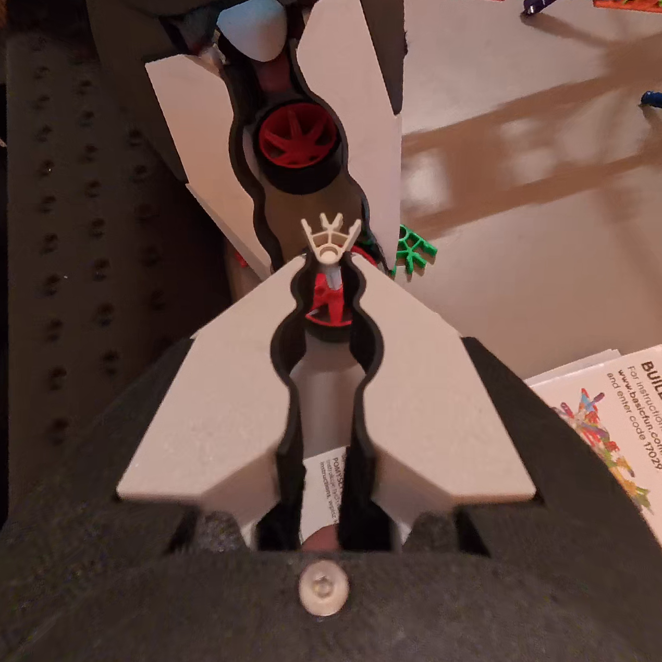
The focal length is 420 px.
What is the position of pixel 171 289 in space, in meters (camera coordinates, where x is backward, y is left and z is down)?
(-0.178, 0.069, -0.019)

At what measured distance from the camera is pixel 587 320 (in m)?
0.18

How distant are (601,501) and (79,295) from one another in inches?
7.65

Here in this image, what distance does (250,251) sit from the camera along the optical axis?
0.17m

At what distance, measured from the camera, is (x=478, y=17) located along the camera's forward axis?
0.22 metres

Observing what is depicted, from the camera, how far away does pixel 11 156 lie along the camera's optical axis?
0.20 meters

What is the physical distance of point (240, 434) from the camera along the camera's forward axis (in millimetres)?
74

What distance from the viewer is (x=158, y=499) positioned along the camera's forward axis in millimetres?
65

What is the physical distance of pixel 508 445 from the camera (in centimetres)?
7.3

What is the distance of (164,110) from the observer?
0.14 meters

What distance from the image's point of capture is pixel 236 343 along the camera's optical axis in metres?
0.09

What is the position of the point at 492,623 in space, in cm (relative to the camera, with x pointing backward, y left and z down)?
(-5.0, -1.8, 3.2)

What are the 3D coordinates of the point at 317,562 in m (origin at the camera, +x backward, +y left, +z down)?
(-0.055, 0.002, 0.028)
